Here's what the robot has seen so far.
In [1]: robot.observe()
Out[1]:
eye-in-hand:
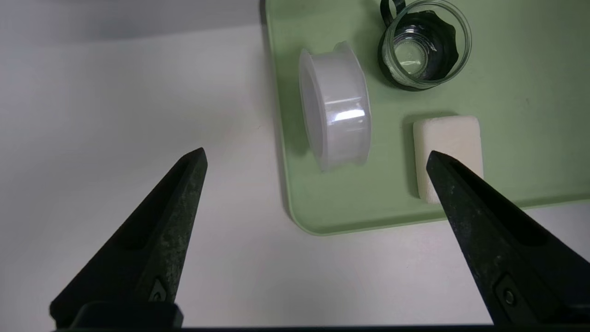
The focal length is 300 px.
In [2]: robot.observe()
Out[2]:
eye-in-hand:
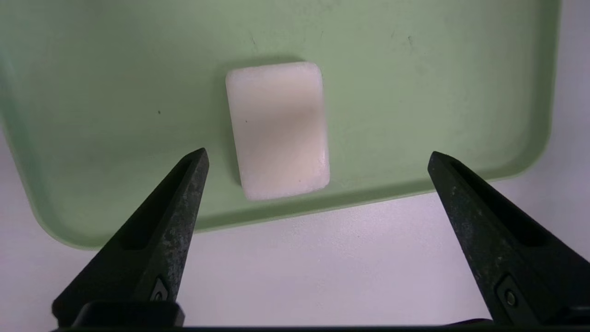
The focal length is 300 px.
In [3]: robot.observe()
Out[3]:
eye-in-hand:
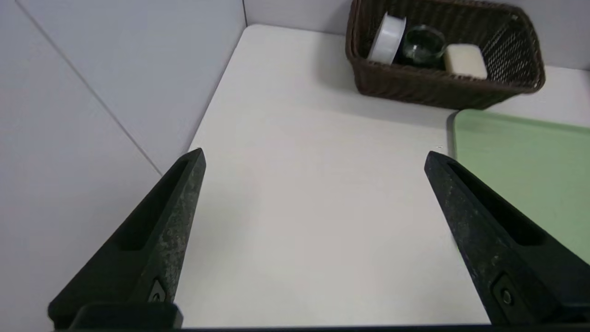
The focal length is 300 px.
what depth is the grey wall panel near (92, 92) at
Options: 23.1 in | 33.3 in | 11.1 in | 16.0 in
11.1 in
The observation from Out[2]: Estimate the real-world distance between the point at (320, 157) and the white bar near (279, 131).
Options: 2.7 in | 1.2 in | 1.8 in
1.2 in
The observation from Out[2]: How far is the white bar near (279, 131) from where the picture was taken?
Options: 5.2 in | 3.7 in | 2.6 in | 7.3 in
7.3 in
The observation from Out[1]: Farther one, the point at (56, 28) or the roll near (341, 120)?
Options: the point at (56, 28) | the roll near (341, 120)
the point at (56, 28)
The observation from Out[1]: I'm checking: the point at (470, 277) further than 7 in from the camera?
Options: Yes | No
Yes
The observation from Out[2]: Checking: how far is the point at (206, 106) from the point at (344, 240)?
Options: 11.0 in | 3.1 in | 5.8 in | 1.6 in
5.8 in
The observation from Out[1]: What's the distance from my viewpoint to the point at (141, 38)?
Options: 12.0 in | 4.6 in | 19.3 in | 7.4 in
12.0 in
